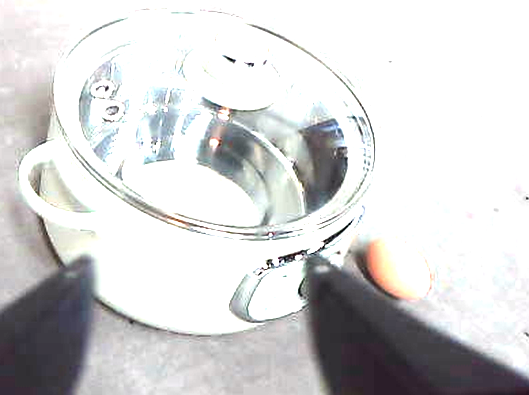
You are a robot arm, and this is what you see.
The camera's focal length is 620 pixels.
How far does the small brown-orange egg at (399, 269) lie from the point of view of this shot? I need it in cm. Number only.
51.4

